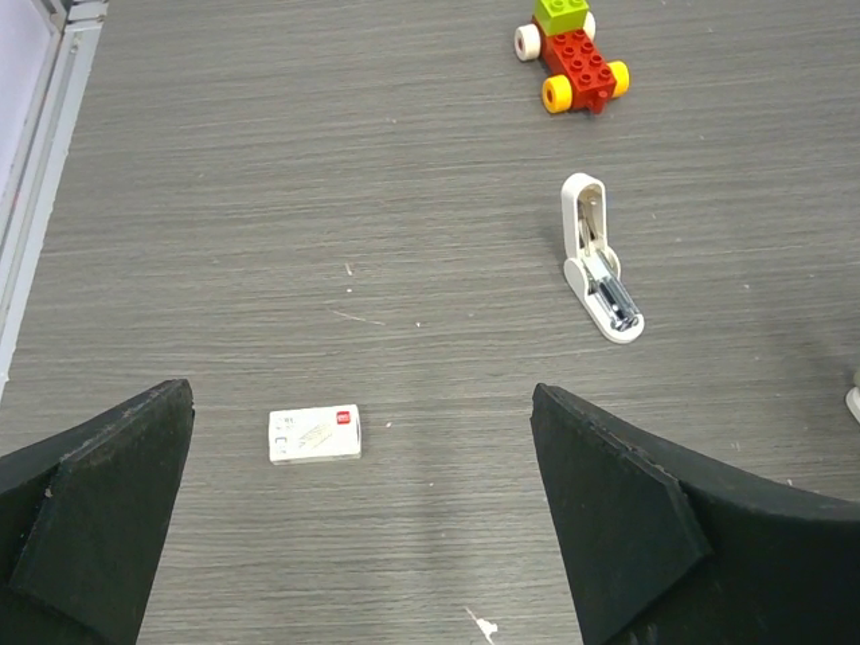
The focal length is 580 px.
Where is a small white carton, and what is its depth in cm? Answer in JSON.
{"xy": [313, 433], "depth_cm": 35.5}
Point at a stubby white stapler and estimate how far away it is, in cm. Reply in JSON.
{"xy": [590, 255], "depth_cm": 38.3}
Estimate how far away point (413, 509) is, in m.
0.346
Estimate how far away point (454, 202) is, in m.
0.438
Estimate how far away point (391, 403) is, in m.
0.375
